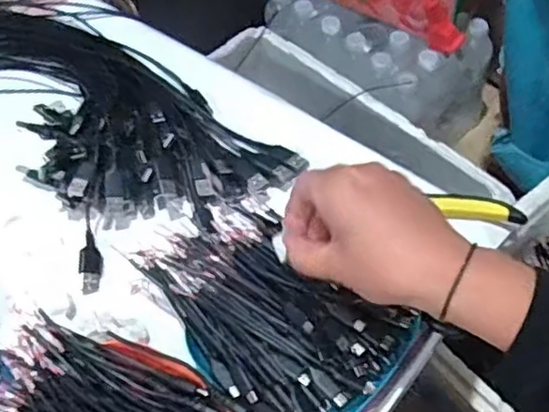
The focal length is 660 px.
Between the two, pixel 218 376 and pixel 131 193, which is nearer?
pixel 218 376

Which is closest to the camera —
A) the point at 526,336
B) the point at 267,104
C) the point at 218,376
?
the point at 526,336

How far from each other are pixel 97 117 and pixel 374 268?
0.945 feet

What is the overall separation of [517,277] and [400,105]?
27.19 inches

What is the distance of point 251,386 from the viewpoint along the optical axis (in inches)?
15.96

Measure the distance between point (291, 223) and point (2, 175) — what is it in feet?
0.946

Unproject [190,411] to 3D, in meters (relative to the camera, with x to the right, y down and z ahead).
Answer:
(-0.050, 0.126, 0.405)

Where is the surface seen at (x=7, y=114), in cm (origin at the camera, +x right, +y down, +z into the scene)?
(-23.7, -8.1, 61.9)

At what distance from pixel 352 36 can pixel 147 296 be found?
2.196 feet

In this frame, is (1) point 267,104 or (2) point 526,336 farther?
(1) point 267,104

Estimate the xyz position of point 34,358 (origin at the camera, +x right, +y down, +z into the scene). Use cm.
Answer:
(-14.9, 9.6, 42.6)

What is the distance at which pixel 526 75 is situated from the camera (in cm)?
83.6

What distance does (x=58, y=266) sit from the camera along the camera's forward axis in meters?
0.506

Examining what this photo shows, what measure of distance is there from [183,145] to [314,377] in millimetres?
225

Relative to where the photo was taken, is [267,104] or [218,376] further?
[267,104]

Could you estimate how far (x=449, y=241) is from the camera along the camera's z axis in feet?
1.121

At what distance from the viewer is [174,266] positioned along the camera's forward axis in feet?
1.471

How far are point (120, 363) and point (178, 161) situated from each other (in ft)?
0.549

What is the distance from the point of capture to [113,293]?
49.7cm

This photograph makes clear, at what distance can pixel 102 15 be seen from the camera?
661 mm

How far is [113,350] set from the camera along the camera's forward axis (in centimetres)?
43.6

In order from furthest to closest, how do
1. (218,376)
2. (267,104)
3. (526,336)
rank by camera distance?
(267,104), (218,376), (526,336)

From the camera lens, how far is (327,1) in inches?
42.86
